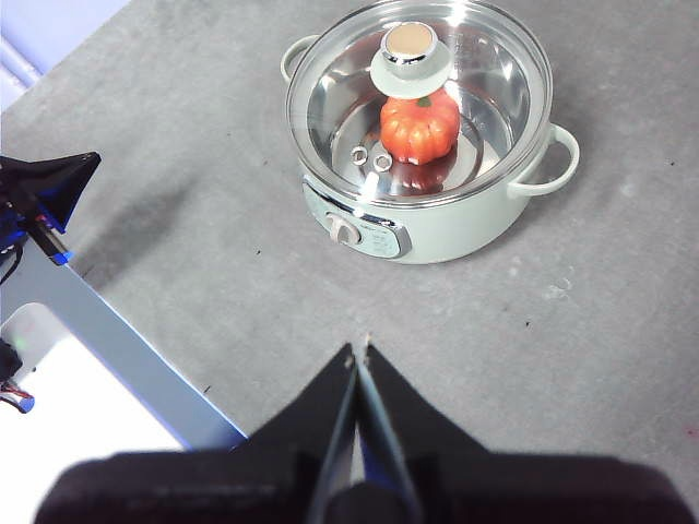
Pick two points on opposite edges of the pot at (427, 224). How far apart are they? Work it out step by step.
Physical span ≈ 23.2 cm
Opposite edges: (302, 171), (552, 82)
Span in pixels = sqrt((552 - 302)^2 + (171 - 82)^2) = 265 px
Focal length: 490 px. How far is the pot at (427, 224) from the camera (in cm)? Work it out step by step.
Depth = focal length * physical span / span in pixels = 490 * 23.2 / 265 = 42.9 cm
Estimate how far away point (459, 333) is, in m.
0.492
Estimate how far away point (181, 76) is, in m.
0.698
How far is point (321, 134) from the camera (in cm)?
50.7
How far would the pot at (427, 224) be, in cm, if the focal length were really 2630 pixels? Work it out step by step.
Depth = focal length * physical span / span in pixels = 2630 * 23.2 / 265 = 230.2 cm
